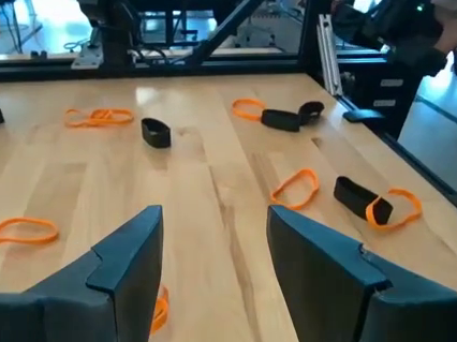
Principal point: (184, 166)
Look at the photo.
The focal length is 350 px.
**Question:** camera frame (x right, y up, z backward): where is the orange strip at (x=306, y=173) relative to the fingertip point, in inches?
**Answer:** 5.0, 0.4, -10.9

